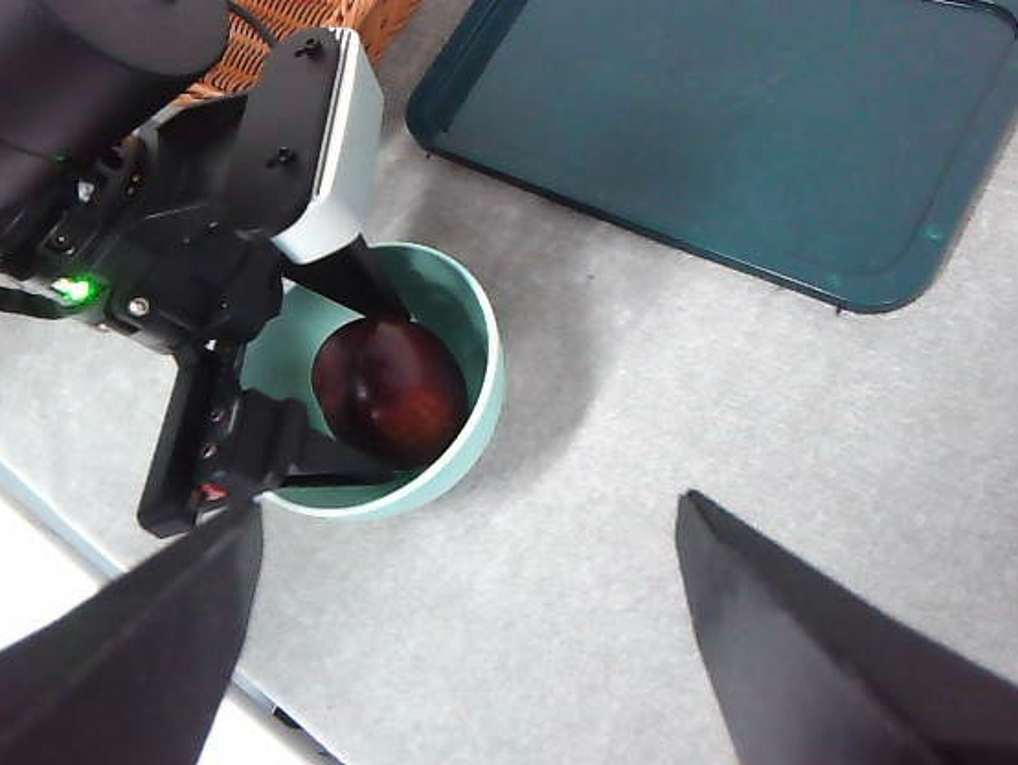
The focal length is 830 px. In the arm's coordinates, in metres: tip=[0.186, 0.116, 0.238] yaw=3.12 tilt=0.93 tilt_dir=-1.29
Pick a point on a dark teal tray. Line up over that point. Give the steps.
Dark teal tray: pixel (746, 103)
Going straight down, the gripper lands at: (682, 672)
Offset right in the image ≈ 0.059 m
Offset up in the image ≈ 0.238 m
Image right, in the arm's axes = (cos(yaw), sin(yaw)) = (cos(3.12), sin(3.12)) = (-1.000, 0.022)
Image up, in the arm's axes = (-sin(yaw), cos(yaw)) = (-0.022, -1.000)
Move = offset right · image right + offset up · image up = 0.059 · (-1.000, 0.022) + 0.238 · (-0.022, -1.000) = (-0.064, -0.237) m
Goal = tip + move = (0.186, 0.116) + (-0.064, -0.237) = (0.122, -0.121) m
Distance to move = √((-0.064)² + (-0.237)²) = 0.245 m
Already lined up (within 0.02 m)? 0.245 ≥ 0.02, so no
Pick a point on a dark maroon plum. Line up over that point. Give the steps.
Dark maroon plum: pixel (390, 388)
Going straight down, the gripper lands at: (682, 672)
Offset right in the image ≈ -0.086 m
Offset up in the image ≈ 0.093 m
Image right, in the arm's axes = (cos(yaw), sin(yaw)) = (cos(3.12), sin(3.12)) = (-1.000, 0.022)
Image up, in the arm's axes = (-sin(yaw), cos(yaw)) = (-0.022, -1.000)
Move = offset right · image right + offset up · image up = -0.086 · (-1.000, 0.022) + 0.093 · (-0.022, -1.000) = (0.084, -0.095) m
Goal = tip + move = (0.186, 0.116) + (0.084, -0.095) = (0.270, 0.021) m
Distance to move = √(0.084² + (-0.095)²) = 0.127 m
Already lined up (within 0.02 m)? 0.127 ≥ 0.02, so no
